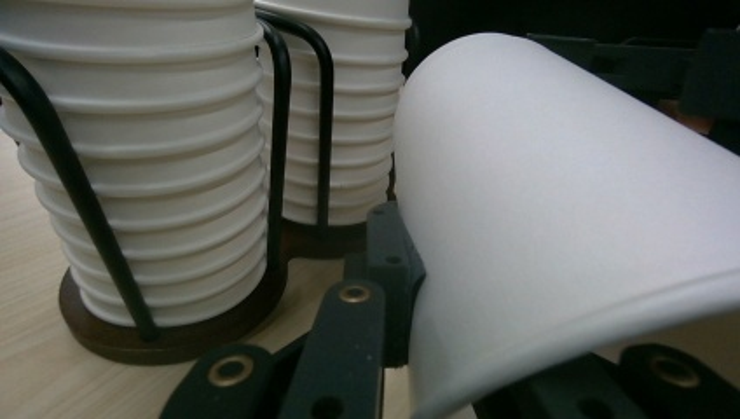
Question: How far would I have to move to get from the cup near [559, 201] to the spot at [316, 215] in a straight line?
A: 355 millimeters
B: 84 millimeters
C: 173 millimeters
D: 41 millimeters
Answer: C

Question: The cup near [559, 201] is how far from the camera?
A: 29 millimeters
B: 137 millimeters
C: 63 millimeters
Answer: C

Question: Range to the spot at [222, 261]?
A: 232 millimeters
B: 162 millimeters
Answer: B

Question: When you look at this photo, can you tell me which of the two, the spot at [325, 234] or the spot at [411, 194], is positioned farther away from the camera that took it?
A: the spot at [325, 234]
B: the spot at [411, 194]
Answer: A

